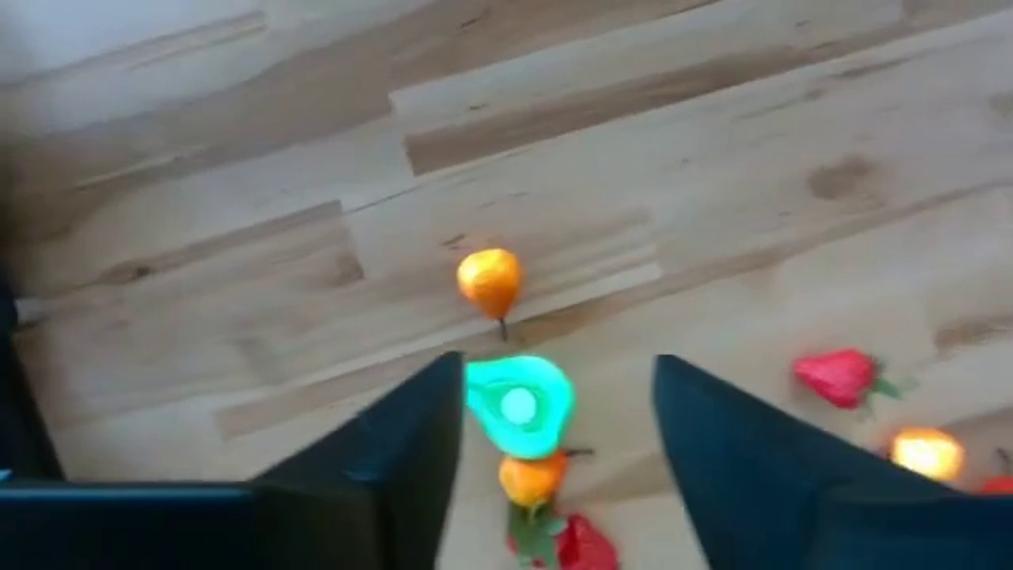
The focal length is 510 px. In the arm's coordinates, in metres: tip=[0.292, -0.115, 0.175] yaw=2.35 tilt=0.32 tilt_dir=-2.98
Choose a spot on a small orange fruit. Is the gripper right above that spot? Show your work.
Small orange fruit: pixel (489, 281)
Going straight down, the gripper lands at: (476, 303)
Offset right in the picture ≈ 0.005 m
Offset up in the picture ≈ 0.011 m
Picture right, in the arm's axes = (cos(yaw), sin(yaw)) = (cos(2.35), sin(2.35)) = (-0.703, 0.711)
Picture up, in the arm's axes = (-sin(yaw), cos(yaw)) = (-0.711, -0.703)
Move = offset right × picture right + offset up × picture up = 0.005 × (-0.703, 0.711) + 0.011 × (-0.711, -0.703) = (-0.011, -0.004) m
Goal = tip + move = (0.292, -0.115) + (-0.011, -0.004) = (0.281, -0.119) m
Distance to move = √((-0.011)² + (-0.004)²) = 0.012 m
Lined up (within 0.02 m)? 0.012 < 0.02, so yes
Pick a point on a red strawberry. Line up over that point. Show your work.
Red strawberry: pixel (578, 545)
Going straight down, the gripper lands at: (476, 303)
Offset right in the picture ≈ 0.052 m
Offset up in the picture ≈ -0.128 m
Picture right, in the arm's axes = (cos(yaw), sin(yaw)) = (cos(2.35), sin(2.35)) = (-0.703, 0.711)
Picture up, in the arm's axes = (-sin(yaw), cos(yaw)) = (-0.711, -0.703)
Move = offset right × picture right + offset up × picture up = 0.052 × (-0.703, 0.711) + (-0.128) × (-0.711, -0.703) = (0.054, 0.127) m
Goal = tip + move = (0.292, -0.115) + (0.054, 0.127) = (0.346, 0.012) m
Distance to move = √(0.054² + 0.127²) = 0.138 m
Lined up before the move (within 0.02 m)? 0.138 ≥ 0.02, so no
